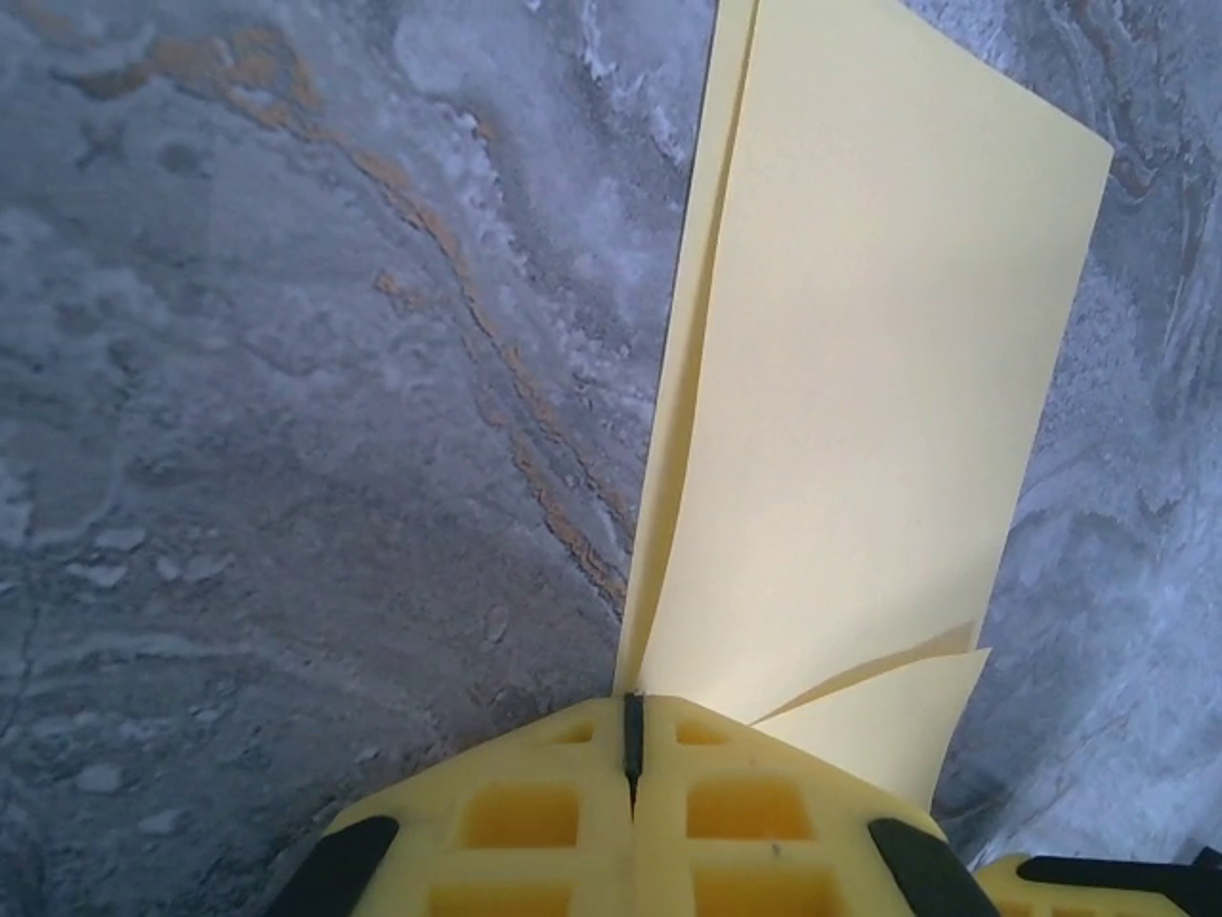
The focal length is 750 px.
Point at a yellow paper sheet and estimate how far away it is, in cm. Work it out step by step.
Pixel: (909, 209)
Edges: (823, 681), (941, 37)
Size in pixels = √((941 − 823)² + (681 − 37)²) = 655 px
True size ≈ 9.7 cm
Distance from the camera = focal length × true size / size in pixels = 750 × 9.7 / 655 = 11.1 cm
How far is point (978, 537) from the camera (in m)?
0.145
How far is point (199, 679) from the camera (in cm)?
6.1
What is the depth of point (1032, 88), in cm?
11.8
